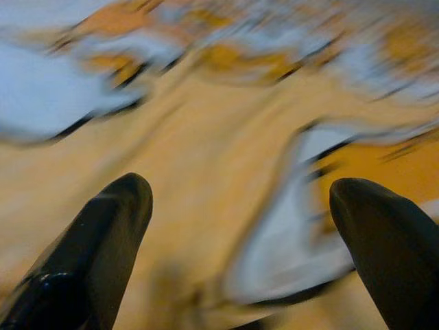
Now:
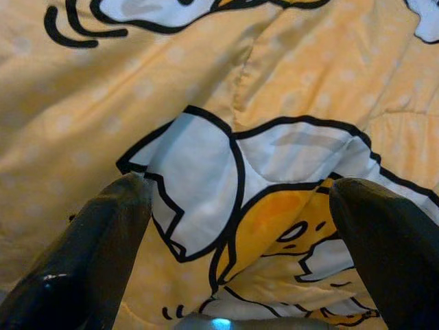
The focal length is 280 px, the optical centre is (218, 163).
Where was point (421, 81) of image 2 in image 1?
out of view
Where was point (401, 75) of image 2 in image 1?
out of view
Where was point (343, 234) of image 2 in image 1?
on the gripper
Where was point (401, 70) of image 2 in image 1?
out of view
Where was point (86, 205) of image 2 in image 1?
on the gripper
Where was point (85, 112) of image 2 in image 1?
out of view
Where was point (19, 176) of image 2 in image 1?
out of view
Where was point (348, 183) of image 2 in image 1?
on the gripper
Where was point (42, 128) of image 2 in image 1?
out of view
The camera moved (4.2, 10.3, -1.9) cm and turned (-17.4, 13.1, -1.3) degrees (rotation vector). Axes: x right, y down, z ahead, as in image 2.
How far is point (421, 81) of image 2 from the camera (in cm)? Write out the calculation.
Match in image 1: out of view, so can't triangulate
Depth by eye ≈ 22.7 cm
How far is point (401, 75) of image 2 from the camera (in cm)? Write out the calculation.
Match in image 1: out of view, so can't triangulate
Depth by eye ≈ 21.7 cm
